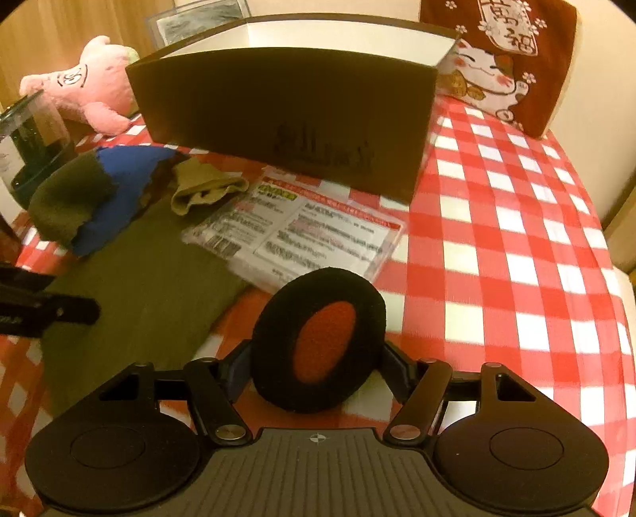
Question: whether the red cat cushion at 505,56 is farther from the viewer than the tablecloth at 517,239
(yes/no)
Answer: yes

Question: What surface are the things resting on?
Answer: They are on a table covered with a red and white checked cloth.

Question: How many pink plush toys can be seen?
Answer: There is one pink plush toy.

Question: Between the red cat cushion at 505,56 and the tablecloth at 517,239, what's the distance in m? Leave out the unit.
Answer: 0.27

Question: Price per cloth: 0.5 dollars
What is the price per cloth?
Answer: 0.5 dollars

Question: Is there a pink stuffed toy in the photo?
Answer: Yes, there is.

Question: Quick one: depth of the printed plastic packet at 294,235 in m? Leave out the unit.
Answer: 0.22

